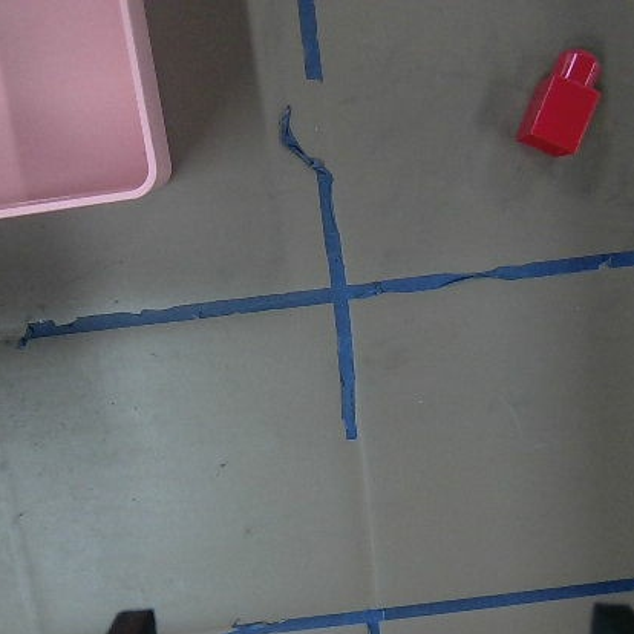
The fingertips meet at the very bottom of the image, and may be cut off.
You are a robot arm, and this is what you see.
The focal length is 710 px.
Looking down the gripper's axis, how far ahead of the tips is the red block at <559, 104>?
28.5 cm.

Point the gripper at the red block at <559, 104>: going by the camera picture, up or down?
Up.

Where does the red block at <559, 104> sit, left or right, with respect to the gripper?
Right.

